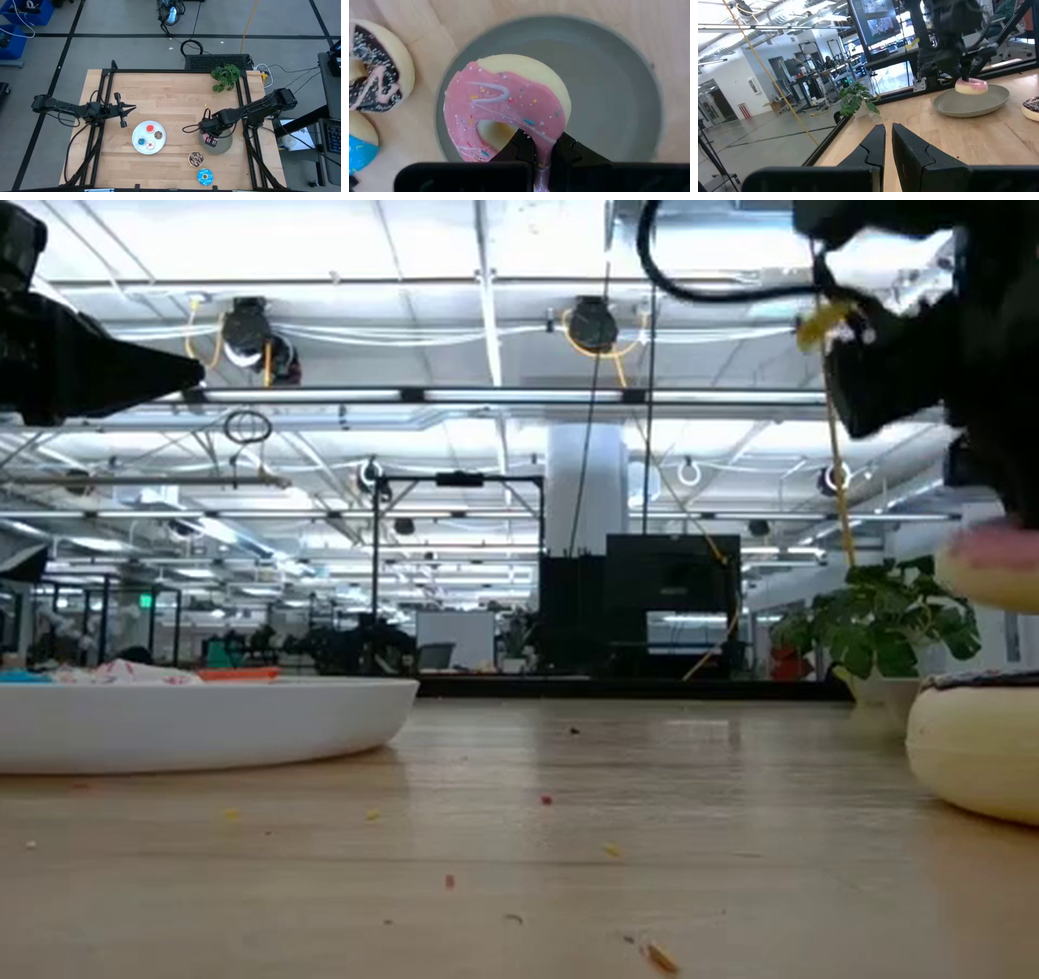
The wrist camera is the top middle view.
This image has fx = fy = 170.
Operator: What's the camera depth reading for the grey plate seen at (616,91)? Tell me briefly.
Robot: Approximately 15.1 centimetres.
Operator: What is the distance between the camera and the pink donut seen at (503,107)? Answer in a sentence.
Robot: The depth is 8.4 centimetres.
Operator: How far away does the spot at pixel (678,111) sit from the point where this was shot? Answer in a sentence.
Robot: It's about 15.9 centimetres away.
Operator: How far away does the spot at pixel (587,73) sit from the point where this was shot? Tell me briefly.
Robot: Estimated at 15.1 centimetres.
